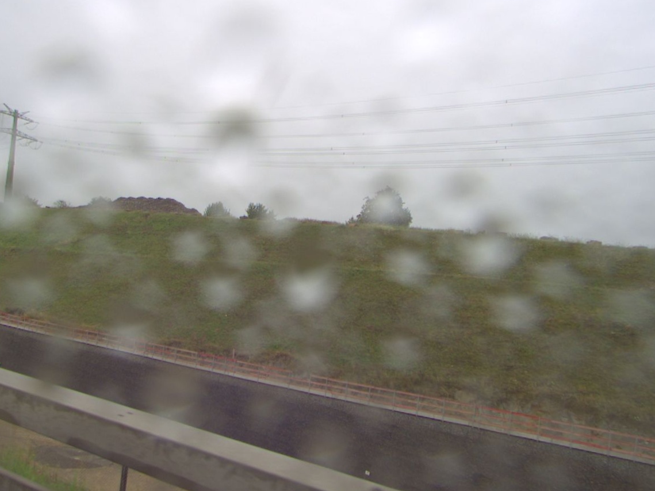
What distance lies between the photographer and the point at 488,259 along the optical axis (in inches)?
2434

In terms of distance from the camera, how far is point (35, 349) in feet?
201

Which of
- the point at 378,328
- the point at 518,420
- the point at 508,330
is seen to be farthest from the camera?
the point at 378,328

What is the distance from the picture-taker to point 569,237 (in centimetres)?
6284

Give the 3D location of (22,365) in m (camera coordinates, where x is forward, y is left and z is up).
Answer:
(61.75, 35.82, -13.43)

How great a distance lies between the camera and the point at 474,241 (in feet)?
214

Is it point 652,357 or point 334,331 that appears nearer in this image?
point 652,357

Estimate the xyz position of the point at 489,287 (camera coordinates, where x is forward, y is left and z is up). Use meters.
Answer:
(53.99, -14.42, -3.82)

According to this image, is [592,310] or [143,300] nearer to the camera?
[592,310]

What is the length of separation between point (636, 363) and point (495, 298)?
12207 millimetres

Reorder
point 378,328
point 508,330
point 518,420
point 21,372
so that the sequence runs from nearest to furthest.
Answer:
1. point 518,420
2. point 508,330
3. point 378,328
4. point 21,372

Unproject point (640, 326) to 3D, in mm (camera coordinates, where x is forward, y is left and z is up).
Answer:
(45933, -23134, -6006)

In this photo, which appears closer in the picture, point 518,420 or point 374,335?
point 518,420

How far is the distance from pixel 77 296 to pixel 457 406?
50.8 meters

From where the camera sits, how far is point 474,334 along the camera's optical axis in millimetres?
48299

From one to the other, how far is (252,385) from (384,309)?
1479cm

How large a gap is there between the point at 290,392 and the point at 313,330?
9.19 m

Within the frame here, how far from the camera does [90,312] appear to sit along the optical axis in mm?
65227

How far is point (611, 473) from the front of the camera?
114 ft

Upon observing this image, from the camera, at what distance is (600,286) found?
54721 mm

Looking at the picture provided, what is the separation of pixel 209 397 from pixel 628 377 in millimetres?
31617

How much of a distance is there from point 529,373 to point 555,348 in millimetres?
3570

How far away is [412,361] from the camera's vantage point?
46.5 m
